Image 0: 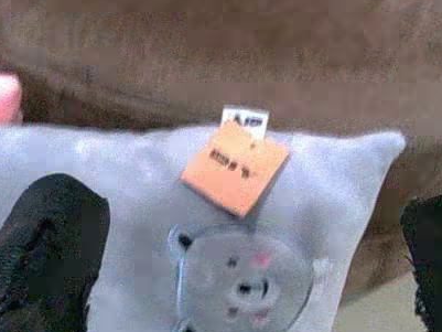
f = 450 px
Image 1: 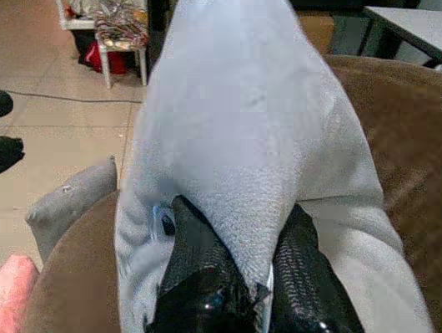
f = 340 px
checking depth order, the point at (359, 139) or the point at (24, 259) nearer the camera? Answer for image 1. Checking the point at (359, 139) against the point at (24, 259), the one with less depth is the point at (359, 139).
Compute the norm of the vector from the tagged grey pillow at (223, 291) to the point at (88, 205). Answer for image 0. The distance from the tagged grey pillow at (223, 291) to the point at (88, 205) is 6.6 in.
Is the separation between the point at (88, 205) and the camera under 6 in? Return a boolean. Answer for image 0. True
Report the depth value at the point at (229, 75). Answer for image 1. The distance from the camera to the point at (229, 75) is 3.8 in.
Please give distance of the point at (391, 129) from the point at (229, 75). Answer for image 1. The point at (229, 75) lies at a distance from the point at (391, 129) of about 19.2 in.
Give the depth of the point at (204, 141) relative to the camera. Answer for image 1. The scene depth at the point at (204, 141) is 3.2 in.
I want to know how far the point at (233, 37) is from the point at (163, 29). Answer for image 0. The straight-line distance between the point at (233, 37) and the point at (163, 29) is 1.9 in.
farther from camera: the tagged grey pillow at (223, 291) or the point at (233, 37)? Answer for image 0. Checking the tagged grey pillow at (223, 291) against the point at (233, 37), the farther from the camera turns out to be the point at (233, 37).
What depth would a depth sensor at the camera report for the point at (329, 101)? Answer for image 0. The point at (329, 101) appears at a camera distance of 11.8 in.
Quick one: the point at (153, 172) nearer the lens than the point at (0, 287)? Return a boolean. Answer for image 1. True
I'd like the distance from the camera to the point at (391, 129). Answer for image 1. From the lens, the point at (391, 129) is about 20.2 in away.
